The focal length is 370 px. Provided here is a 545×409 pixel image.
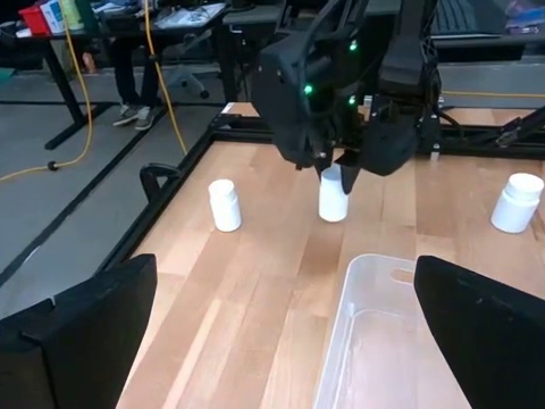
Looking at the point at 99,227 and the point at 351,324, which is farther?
the point at 99,227

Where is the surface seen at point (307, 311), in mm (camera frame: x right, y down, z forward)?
(39, 125, 432)

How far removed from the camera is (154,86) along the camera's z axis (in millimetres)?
3066

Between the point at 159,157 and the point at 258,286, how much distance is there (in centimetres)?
223.7

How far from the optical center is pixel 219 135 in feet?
2.505

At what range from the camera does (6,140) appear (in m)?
2.956

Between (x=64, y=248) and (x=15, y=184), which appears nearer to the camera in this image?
(x=64, y=248)

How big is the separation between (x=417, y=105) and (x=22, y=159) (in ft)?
9.827

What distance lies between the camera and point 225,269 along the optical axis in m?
0.492

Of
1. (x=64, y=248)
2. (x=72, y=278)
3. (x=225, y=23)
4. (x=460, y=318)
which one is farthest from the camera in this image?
(x=64, y=248)

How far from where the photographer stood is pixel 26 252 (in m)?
1.852

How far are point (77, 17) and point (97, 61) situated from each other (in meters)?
1.979

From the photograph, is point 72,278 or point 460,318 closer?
point 460,318

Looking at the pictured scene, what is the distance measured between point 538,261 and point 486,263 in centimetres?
5.8

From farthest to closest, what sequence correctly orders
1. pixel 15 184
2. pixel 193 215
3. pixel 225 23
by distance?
pixel 15 184
pixel 225 23
pixel 193 215

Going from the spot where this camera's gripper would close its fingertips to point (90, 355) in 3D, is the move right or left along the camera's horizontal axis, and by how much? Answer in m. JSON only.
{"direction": "left", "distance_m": 0.037}

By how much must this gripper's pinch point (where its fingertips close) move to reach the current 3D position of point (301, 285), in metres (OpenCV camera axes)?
(0.034, 0.081, 0.352)

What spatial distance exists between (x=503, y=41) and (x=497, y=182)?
18.92 inches

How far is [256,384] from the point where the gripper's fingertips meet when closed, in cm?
30.5

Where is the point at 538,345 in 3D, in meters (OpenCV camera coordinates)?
(0.048, 0.025, 0.069)

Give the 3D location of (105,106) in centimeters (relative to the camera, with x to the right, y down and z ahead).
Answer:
(-156.9, -91.9, 332.2)

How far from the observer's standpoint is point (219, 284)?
47.3 cm

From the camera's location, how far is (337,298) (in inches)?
17.45

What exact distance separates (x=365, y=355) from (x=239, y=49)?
0.963m

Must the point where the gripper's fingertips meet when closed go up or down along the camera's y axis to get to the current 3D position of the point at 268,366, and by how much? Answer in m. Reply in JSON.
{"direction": "down", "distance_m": 0.149}

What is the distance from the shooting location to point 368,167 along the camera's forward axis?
0.419 m

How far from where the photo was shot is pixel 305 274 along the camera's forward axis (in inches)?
18.69
